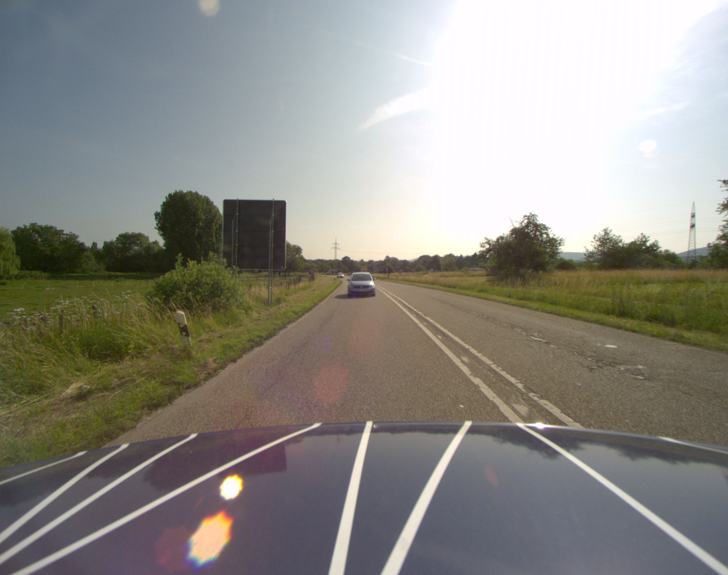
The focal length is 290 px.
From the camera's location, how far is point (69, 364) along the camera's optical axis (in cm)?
528

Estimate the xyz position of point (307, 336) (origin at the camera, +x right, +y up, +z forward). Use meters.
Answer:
(-1.56, -1.35, 8.16)

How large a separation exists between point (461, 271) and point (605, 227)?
1174 inches

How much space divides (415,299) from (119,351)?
44.3ft

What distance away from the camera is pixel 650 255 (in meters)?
48.3

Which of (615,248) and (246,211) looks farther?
(615,248)

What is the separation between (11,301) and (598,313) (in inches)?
2023

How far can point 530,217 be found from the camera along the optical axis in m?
31.6

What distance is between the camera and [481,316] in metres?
10.1

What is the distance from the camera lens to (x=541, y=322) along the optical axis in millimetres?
8733

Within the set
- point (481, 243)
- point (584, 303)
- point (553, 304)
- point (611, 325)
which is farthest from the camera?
point (481, 243)

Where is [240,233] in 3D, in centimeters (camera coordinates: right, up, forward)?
(-599, 265, 1426)

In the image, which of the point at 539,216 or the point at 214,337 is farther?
the point at 539,216

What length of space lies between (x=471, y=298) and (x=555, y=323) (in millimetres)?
7997

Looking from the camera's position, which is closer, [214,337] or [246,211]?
[214,337]

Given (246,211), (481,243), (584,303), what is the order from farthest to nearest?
(481,243) → (246,211) → (584,303)

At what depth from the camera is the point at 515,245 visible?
29538 mm

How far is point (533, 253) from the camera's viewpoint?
2793cm

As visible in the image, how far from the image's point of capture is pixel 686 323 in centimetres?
772

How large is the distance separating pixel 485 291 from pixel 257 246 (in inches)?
588

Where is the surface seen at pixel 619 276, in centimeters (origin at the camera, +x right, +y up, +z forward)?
(2030, 88, 2276)

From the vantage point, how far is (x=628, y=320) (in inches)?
345

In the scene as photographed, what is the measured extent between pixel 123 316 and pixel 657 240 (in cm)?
7820
